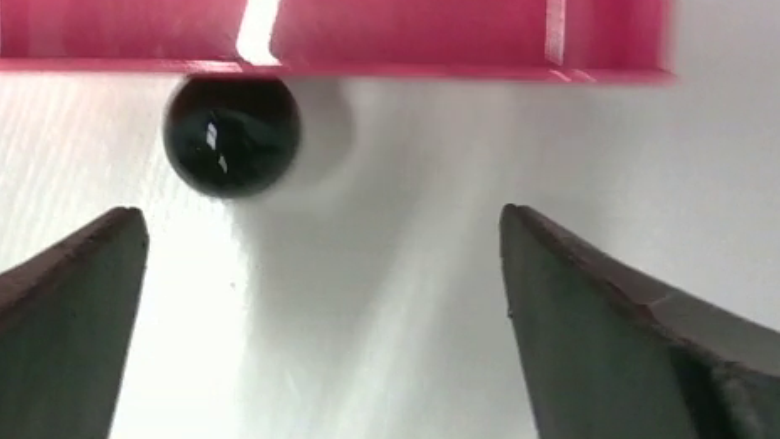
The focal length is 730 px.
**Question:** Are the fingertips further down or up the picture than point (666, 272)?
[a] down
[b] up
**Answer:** b

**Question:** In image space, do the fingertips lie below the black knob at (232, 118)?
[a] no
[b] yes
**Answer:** b

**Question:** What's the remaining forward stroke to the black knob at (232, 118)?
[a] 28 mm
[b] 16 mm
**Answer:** b

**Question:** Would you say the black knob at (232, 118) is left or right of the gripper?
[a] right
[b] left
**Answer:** b

